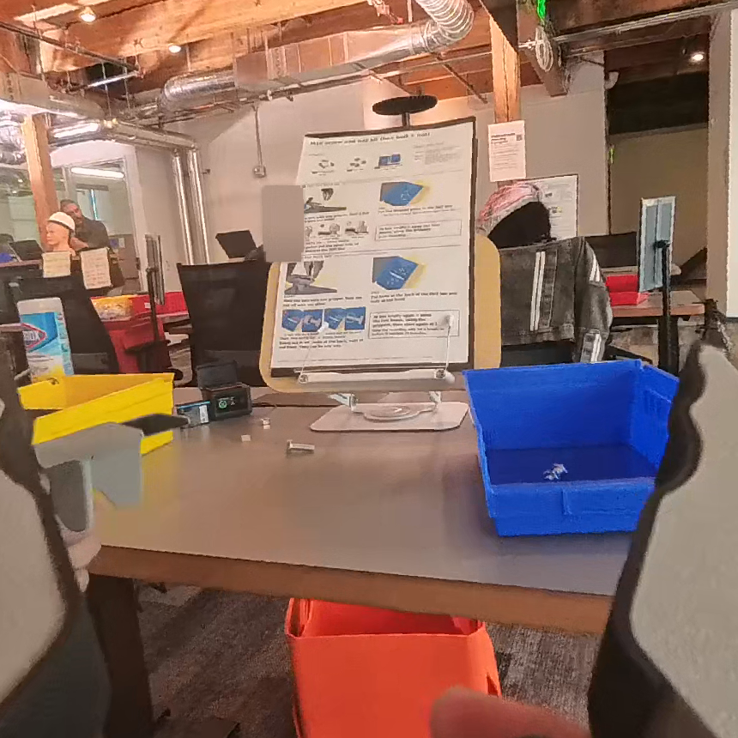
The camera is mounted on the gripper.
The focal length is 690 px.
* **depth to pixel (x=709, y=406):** 10.8 centimetres
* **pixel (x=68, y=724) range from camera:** 6.7 centimetres
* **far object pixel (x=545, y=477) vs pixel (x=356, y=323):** pixel (x=356, y=323)
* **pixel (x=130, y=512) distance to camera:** 74.1 centimetres
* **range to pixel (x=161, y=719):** 154.7 centimetres
